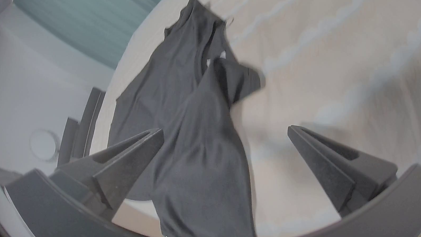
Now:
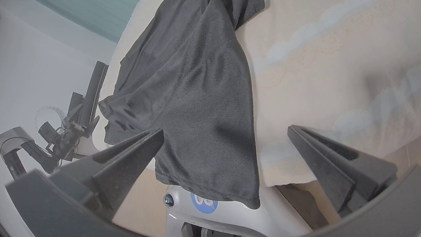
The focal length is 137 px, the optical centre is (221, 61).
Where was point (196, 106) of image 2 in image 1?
[197, 181]
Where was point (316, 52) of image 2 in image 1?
hidden
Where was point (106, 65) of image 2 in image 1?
[102, 92]
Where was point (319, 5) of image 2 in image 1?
[316, 98]
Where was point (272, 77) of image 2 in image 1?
[266, 169]
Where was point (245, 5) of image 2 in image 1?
[240, 85]
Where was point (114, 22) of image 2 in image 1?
[110, 49]
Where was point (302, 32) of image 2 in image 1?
hidden
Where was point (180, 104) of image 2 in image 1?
[182, 175]
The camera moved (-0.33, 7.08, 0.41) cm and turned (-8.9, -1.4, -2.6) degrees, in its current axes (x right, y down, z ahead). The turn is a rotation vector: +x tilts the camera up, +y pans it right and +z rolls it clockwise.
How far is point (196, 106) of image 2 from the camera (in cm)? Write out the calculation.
Same point in image 1: (197, 181)
Lens distortion: too large to triangulate
Depth by eye: about 15.0 cm
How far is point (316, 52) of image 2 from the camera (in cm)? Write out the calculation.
Same point in image 1: hidden, so can't triangulate
Depth by eye: about 9.4 cm
